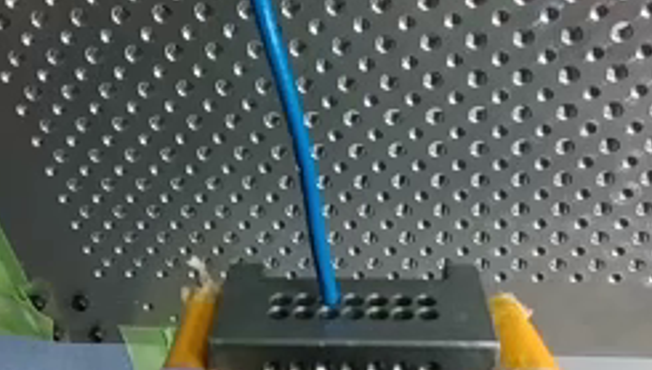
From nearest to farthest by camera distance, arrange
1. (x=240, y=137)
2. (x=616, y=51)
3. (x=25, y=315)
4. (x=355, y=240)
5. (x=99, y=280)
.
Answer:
(x=616, y=51)
(x=240, y=137)
(x=355, y=240)
(x=99, y=280)
(x=25, y=315)

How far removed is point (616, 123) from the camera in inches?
14.45

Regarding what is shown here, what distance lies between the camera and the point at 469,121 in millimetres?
378

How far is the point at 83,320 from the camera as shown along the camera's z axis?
523 millimetres

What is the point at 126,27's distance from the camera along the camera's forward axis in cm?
37.4

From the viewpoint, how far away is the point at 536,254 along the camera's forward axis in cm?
42.8

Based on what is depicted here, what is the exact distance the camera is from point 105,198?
44.9cm

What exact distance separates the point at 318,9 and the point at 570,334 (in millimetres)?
246

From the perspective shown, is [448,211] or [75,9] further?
[448,211]

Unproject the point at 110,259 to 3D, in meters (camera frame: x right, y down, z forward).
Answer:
(-0.130, 0.045, 0.485)

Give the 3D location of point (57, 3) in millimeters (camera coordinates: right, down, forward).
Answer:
(-123, -83, 372)

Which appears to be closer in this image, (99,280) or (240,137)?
(240,137)

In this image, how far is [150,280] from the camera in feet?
1.601

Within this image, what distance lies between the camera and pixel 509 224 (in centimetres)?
41.6

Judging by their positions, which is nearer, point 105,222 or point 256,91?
point 256,91

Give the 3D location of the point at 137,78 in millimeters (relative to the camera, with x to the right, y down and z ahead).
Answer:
(-91, -52, 391)

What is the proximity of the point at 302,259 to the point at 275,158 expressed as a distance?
0.074m

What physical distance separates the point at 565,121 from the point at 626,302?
0.427 ft

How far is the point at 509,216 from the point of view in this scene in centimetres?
41.3

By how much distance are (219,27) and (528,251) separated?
199 millimetres

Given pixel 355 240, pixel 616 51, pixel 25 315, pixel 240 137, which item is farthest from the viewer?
pixel 25 315

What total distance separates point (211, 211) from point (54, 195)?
90 mm

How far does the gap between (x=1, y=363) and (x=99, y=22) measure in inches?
16.08
